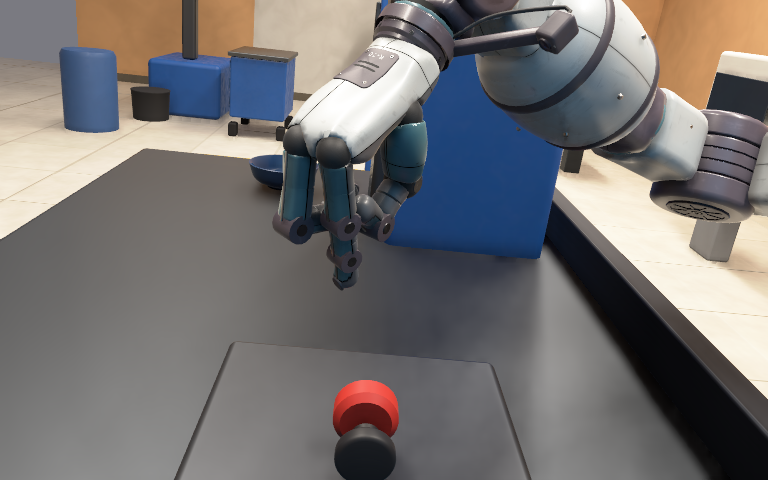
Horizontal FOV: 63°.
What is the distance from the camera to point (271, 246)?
3.301 ft

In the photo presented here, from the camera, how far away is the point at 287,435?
1.812 feet

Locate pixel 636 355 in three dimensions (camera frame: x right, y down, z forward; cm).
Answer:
(32.4, 14.8, 79.8)

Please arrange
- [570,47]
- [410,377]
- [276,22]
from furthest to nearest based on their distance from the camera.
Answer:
[276,22], [410,377], [570,47]

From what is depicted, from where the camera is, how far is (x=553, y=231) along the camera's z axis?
116.5 centimetres

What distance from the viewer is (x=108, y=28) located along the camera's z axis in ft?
25.66

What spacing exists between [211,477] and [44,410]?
196mm

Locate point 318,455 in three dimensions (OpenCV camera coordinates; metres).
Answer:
(-0.056, 0.184, 0.532)

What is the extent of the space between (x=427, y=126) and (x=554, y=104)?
18.23 inches

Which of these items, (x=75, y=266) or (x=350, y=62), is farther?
(x=350, y=62)

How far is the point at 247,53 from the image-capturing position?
5473 mm

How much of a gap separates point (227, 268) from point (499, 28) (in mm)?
558

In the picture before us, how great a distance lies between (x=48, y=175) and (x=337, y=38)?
4.65m

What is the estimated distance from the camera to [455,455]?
0.55m

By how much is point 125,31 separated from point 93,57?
307.3cm

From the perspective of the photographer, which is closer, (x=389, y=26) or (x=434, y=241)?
(x=389, y=26)

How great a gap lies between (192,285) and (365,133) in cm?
52.0

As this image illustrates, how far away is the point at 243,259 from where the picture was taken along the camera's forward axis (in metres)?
0.95

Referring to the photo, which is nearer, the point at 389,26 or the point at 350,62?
the point at 389,26

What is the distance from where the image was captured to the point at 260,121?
6.57 metres

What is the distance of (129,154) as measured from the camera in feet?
15.74

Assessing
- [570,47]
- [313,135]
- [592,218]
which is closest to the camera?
[313,135]

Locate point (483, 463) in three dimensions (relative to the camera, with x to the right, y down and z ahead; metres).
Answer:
(0.087, 0.196, 0.546)
